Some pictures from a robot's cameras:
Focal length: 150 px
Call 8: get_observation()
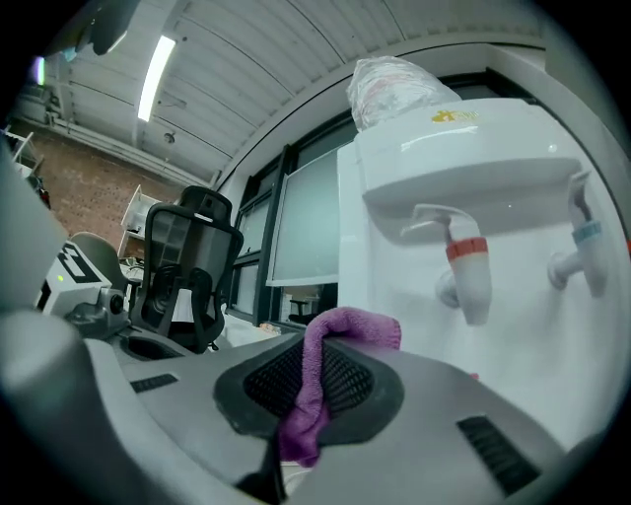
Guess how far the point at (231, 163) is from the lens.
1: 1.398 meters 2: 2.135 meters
2
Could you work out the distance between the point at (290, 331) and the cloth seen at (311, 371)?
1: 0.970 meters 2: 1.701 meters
1
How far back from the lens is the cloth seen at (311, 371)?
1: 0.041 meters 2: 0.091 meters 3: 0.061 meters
2
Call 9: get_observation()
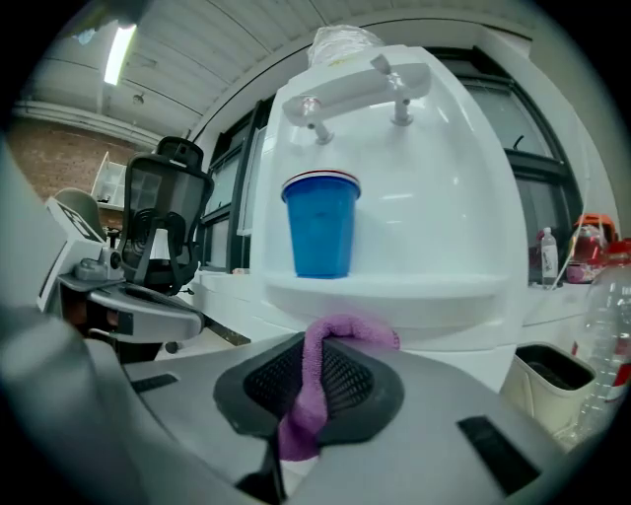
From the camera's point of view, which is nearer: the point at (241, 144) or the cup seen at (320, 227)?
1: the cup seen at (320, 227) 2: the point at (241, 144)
1
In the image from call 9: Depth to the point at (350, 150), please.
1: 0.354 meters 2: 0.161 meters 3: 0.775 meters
2
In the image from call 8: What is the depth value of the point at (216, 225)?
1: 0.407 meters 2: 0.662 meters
2
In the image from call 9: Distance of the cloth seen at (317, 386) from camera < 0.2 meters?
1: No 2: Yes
2
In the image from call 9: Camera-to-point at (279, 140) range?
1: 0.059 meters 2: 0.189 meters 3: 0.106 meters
2
